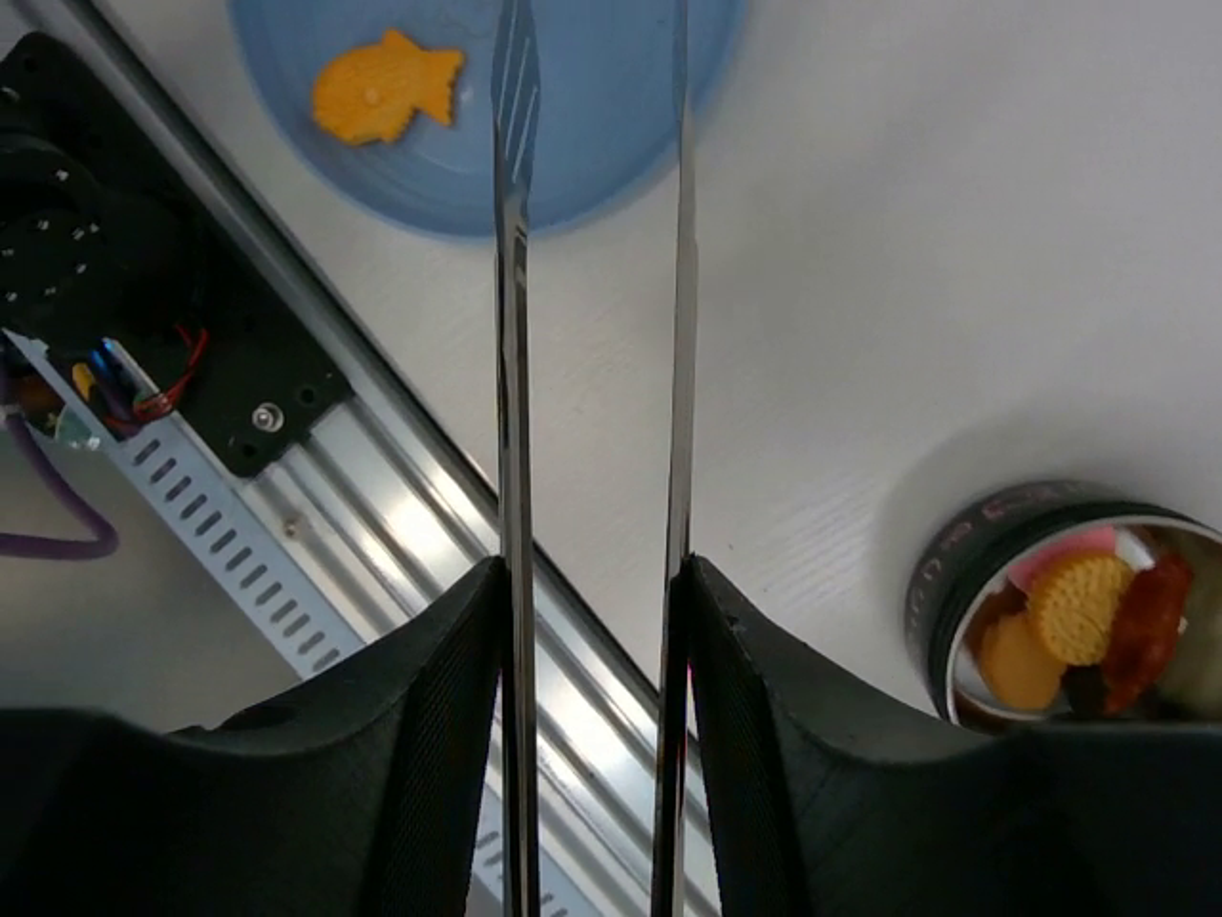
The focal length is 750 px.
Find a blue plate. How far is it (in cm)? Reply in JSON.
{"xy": [604, 48], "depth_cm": 29.1}
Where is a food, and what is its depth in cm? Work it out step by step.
Location: (371, 90)
Endpoints: (320, 77), (451, 102)
Size in pixels = √((451 − 320)² + (102 − 77)²) = 133 px
Physical size ≈ 5.2 cm
Depth = focal length × physical size / size in pixels = 750 × 5.2 / 133 = 29.3 cm
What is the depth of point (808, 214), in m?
0.299
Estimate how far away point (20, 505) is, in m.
0.369
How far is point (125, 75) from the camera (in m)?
0.318
